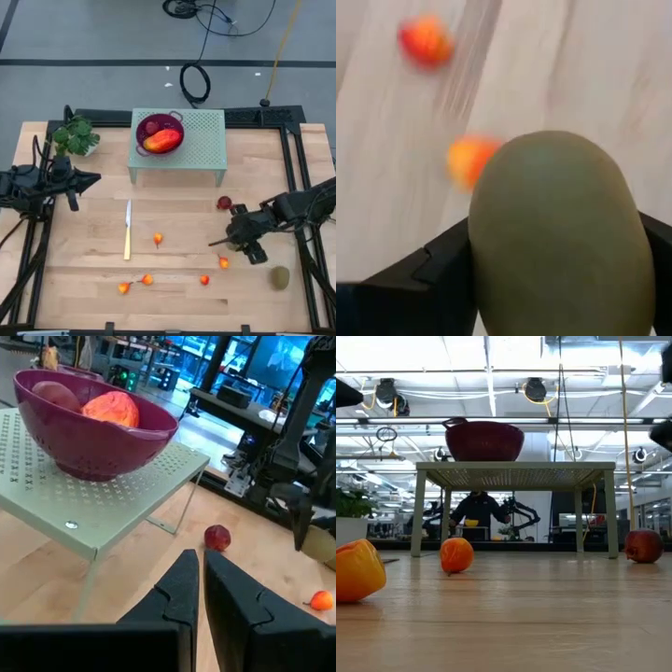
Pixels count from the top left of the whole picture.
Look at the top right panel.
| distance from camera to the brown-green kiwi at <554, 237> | 7.1 centimetres |
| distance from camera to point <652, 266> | 7.7 centimetres |
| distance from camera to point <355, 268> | 20.7 centimetres |
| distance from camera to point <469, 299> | 8.1 centimetres |
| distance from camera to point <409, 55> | 19.0 centimetres |
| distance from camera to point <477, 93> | 20.3 centimetres |
